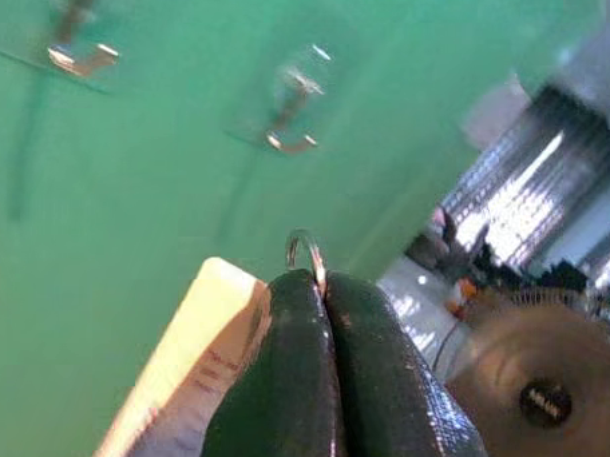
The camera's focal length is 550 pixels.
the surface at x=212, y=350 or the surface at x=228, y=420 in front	The surface at x=228, y=420
